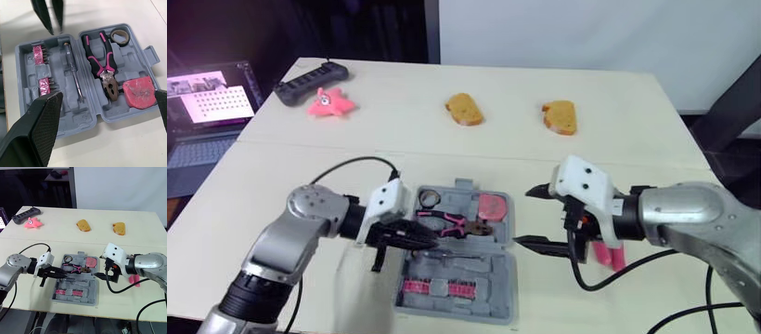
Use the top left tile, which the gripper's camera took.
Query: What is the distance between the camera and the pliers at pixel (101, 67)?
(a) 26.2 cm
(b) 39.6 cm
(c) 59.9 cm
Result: a
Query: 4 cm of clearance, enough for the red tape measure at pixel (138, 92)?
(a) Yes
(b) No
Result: b
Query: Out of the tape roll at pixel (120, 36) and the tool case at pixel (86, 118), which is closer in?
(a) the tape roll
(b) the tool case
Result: b
